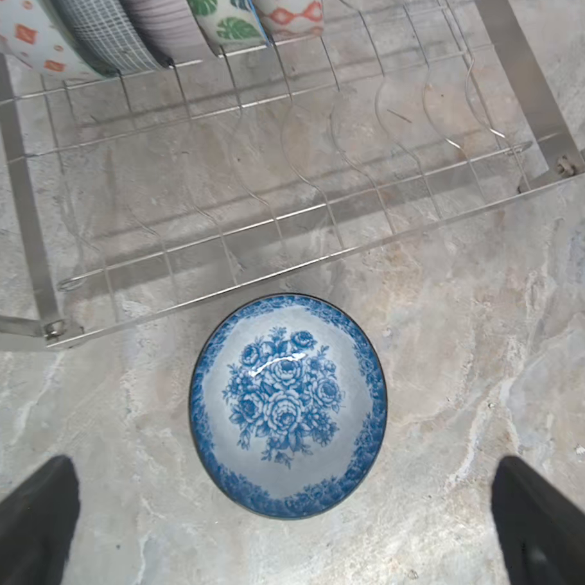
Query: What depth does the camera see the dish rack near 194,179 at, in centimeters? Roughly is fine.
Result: 34 cm
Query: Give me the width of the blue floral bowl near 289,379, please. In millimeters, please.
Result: 120 mm
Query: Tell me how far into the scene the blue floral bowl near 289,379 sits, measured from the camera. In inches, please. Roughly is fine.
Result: 12 in
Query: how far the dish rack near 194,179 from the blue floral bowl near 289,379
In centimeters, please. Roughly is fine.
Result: 16 cm
